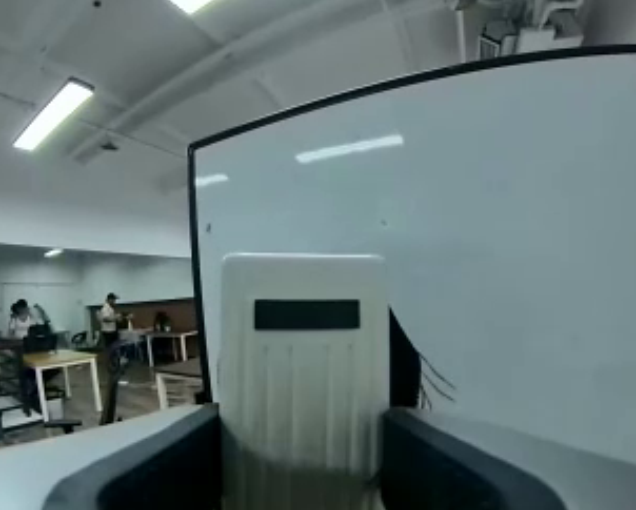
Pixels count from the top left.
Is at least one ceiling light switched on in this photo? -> Yes, it is.
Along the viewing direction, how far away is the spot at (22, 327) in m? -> 3.80 m
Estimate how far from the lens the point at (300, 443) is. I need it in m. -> 0.09 m
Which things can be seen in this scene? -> A large whiteboard, a pale ribbed object with a dark rectangle, dark gripper fingers, tables, people and ceiling lights.
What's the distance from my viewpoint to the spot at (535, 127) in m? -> 0.48 m
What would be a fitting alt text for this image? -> A gripper's view of a pale ribbed object in front of a large whiteboard, with people working in the room behind.
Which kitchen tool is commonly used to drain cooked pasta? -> A colander
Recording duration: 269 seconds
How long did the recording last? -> 269 seconds
